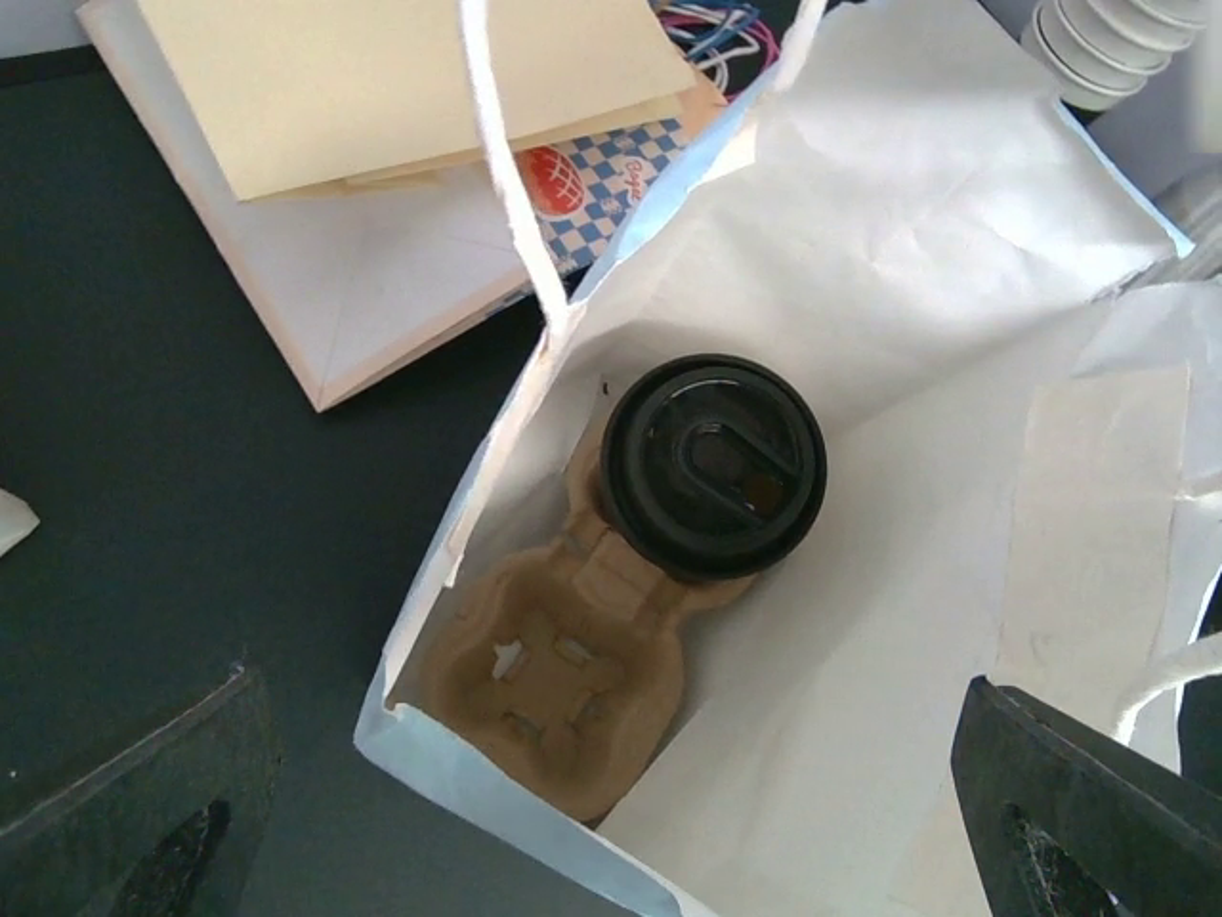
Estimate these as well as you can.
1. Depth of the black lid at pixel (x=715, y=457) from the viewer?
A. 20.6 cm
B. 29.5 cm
B
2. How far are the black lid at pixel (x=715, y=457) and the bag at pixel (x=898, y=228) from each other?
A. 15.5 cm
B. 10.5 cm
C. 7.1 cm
B
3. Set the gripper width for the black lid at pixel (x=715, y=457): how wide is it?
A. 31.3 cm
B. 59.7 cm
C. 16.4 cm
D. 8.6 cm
D
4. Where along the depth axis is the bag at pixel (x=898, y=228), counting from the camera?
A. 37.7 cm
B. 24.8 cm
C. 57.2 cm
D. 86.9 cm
B
